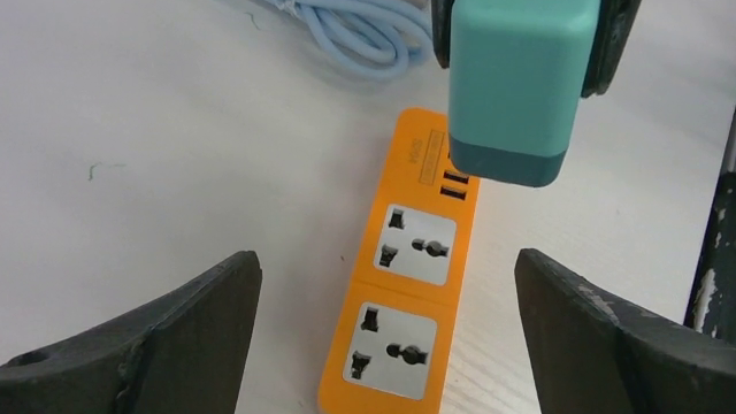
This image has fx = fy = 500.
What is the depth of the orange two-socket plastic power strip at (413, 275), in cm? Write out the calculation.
Actual size ≈ 4.8 cm
Endpoints: (357, 261), (461, 287)
Size in the image = √((461 − 357)² + (287 − 261)²) = 107 px
Depth = focal length × actual size ÷ size in the image = 500 × 4.8 ÷ 107 = 22.4 cm
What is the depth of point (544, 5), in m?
0.085
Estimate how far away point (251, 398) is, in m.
0.216
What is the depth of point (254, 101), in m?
0.288
